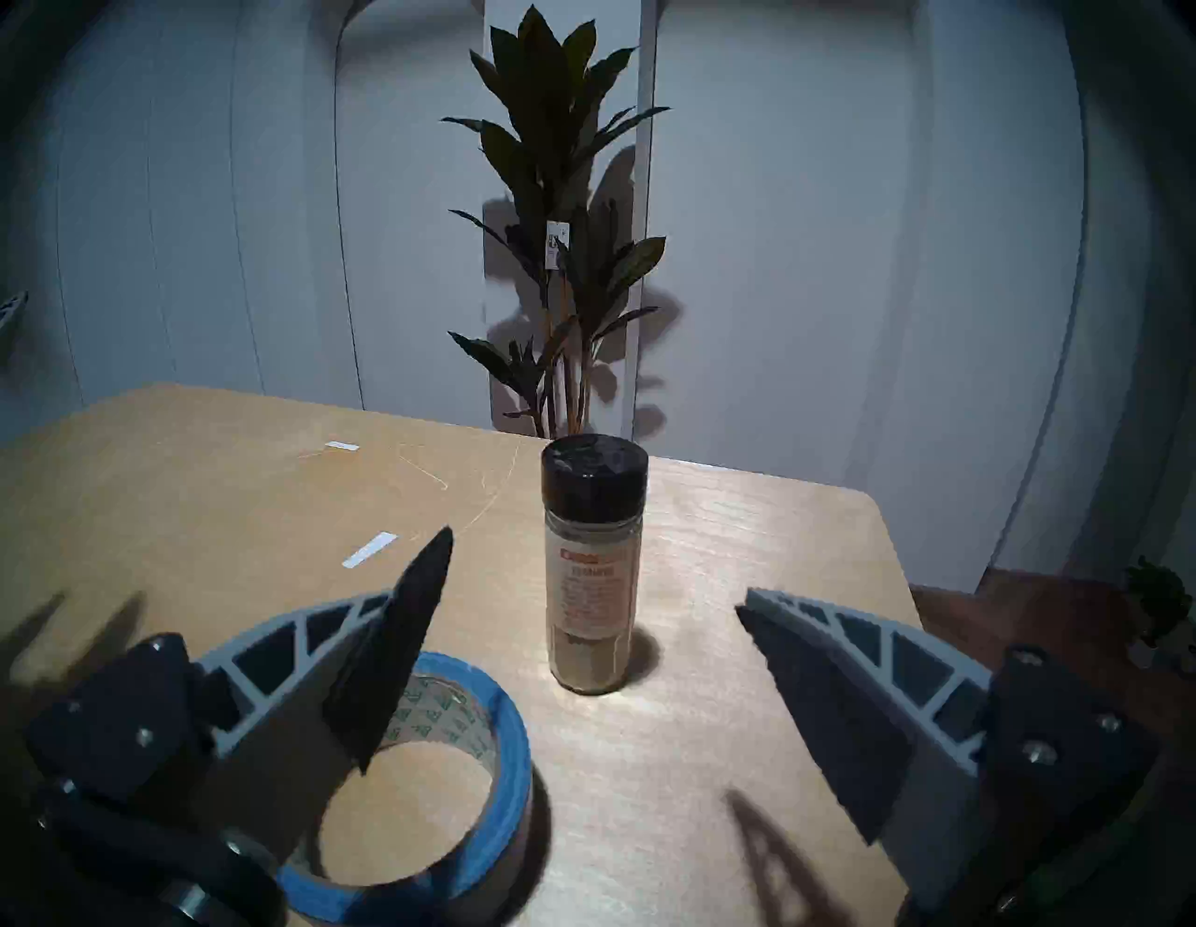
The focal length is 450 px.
Q: Before the grasp: does the small bottle fit within a 7 centimeters grip aperture? True or false?
A: True
Q: Which one's further back, the blue tape roll or the small bottle?
A: The small bottle
